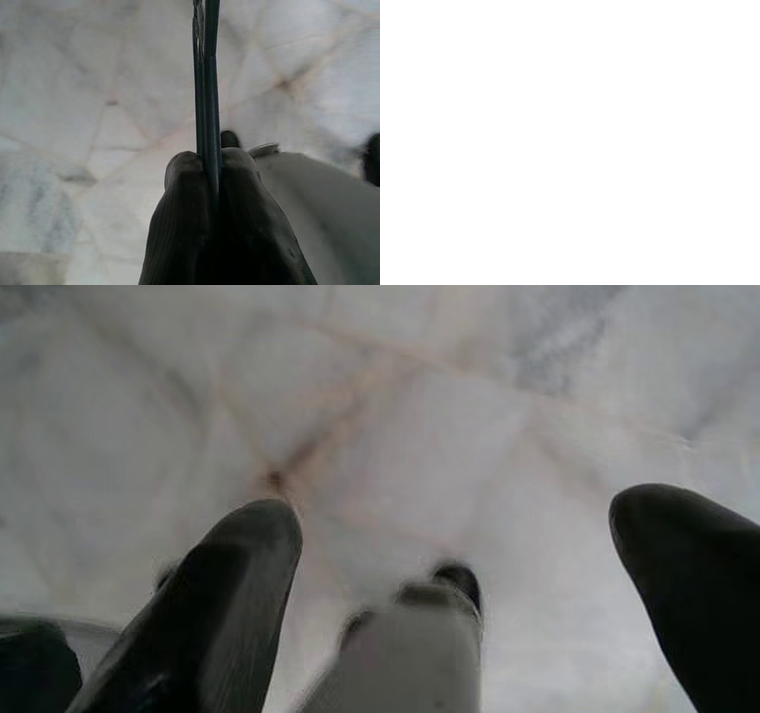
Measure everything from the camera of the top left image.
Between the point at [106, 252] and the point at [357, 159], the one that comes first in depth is the point at [357, 159].
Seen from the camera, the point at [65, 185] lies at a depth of 71.6 centimetres.
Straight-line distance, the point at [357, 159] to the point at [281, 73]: 28.2 centimetres.
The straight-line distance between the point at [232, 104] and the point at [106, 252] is 56.4 centimetres.
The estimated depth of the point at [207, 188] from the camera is 7.0 centimetres.
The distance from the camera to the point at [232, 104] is 61.7 centimetres.
